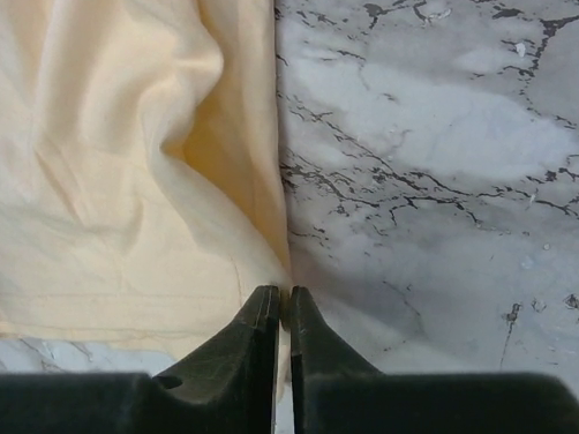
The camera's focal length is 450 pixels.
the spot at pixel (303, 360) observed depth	0.08m
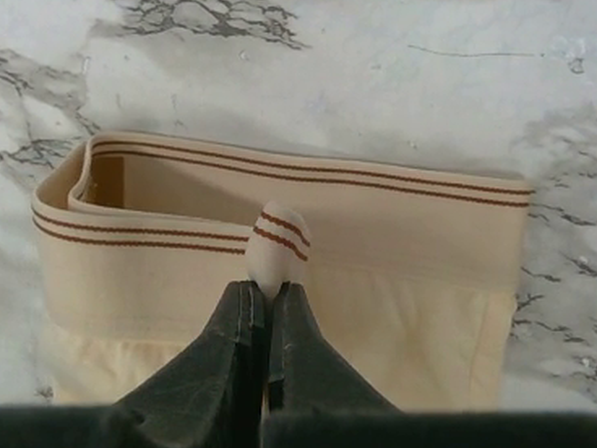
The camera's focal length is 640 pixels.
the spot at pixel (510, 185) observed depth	0.19m
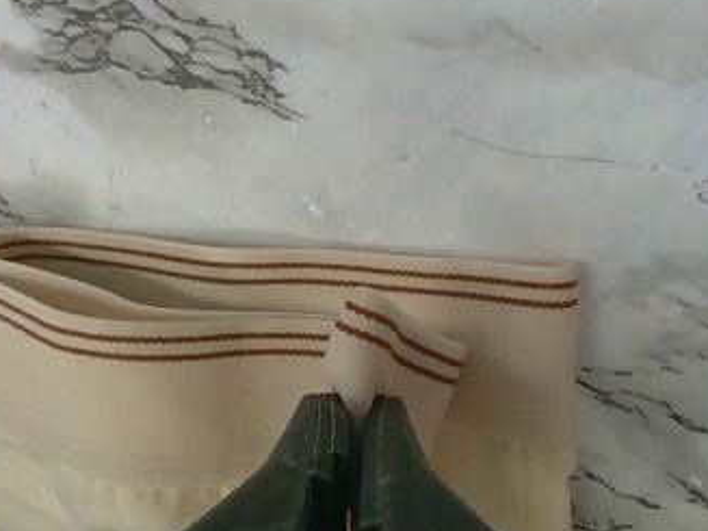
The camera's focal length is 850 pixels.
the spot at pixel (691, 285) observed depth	0.15m
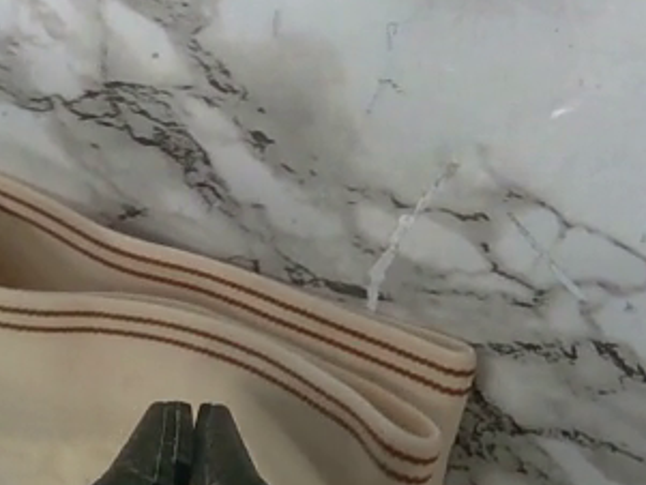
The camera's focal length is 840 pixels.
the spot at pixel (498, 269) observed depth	0.14m
